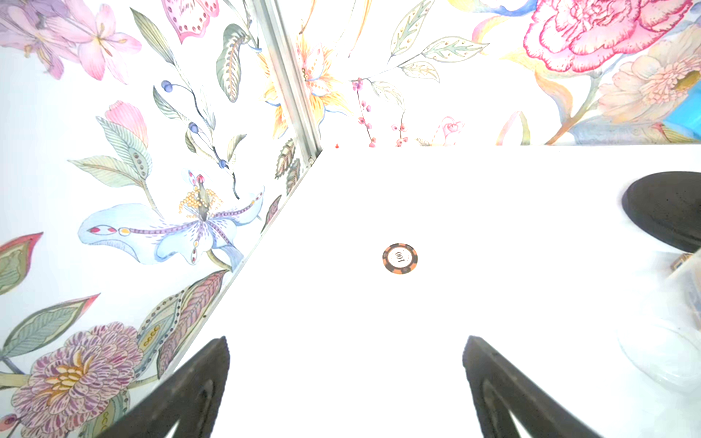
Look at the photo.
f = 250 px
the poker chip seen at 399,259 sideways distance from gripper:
Right 61mm
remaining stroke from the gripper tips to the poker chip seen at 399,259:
168mm
